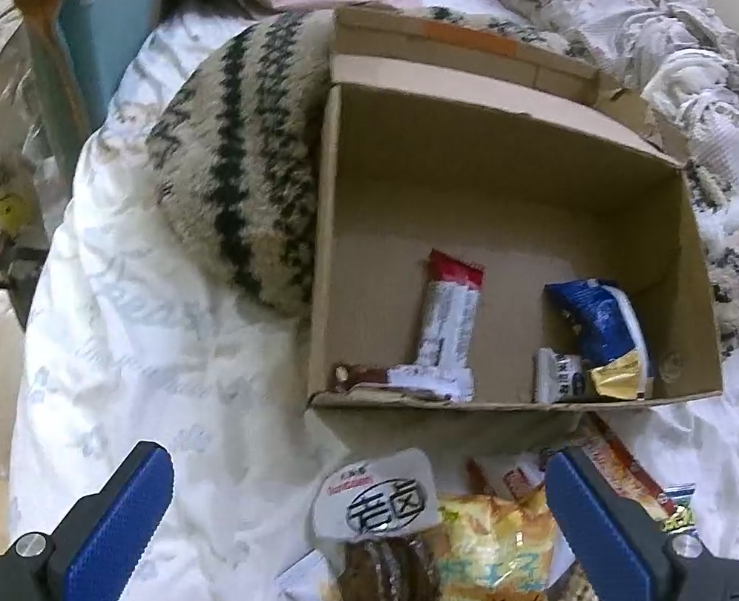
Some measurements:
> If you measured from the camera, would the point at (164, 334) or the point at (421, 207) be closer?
The point at (164, 334), I think.
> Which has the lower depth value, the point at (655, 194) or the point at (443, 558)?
The closer one is the point at (443, 558).
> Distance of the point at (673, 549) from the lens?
6.0 cm or so.
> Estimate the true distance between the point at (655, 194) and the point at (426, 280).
Just about 21.3 cm.
